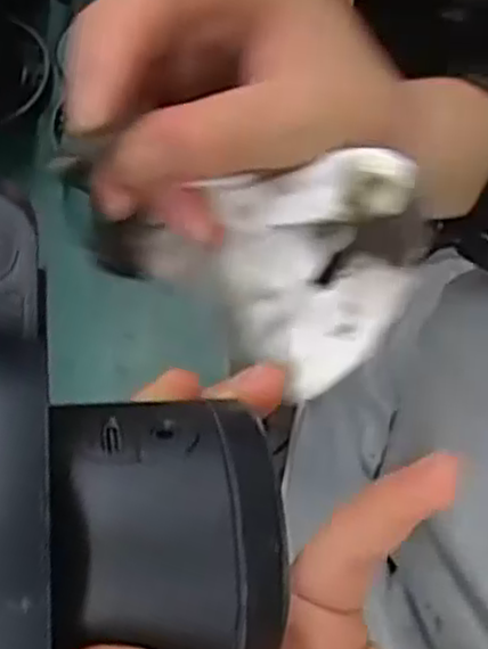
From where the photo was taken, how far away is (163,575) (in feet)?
0.517

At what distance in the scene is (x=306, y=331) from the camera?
232mm

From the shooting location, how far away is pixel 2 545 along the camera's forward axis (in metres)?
0.146

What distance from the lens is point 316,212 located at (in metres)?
0.217

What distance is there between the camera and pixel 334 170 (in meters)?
0.212

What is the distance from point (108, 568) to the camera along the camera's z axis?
15.5 cm

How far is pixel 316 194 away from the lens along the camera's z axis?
0.215 metres
